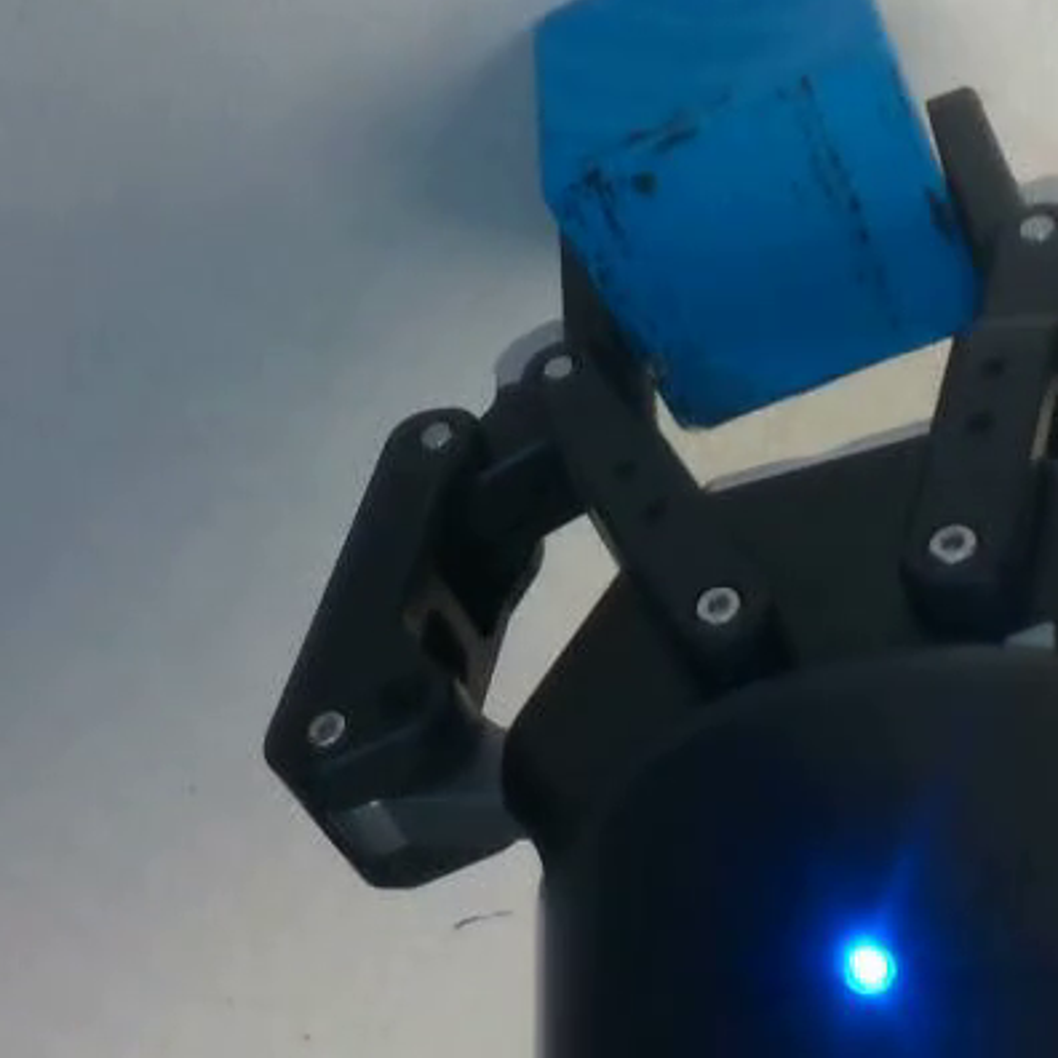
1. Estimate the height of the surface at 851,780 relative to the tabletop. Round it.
Its height is 17cm.
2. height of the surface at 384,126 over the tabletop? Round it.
It's 0cm up.
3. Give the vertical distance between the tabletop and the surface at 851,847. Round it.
It's 18cm up.
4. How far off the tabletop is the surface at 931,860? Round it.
It's 18cm up.
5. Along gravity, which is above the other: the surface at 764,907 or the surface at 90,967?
It's the surface at 764,907.
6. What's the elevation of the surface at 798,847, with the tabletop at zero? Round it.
Its height is 18cm.
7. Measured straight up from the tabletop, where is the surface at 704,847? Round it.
It's 17cm up.
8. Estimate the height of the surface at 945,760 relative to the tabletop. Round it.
Its height is 17cm.
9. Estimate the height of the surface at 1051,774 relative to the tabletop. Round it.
It's 17cm up.
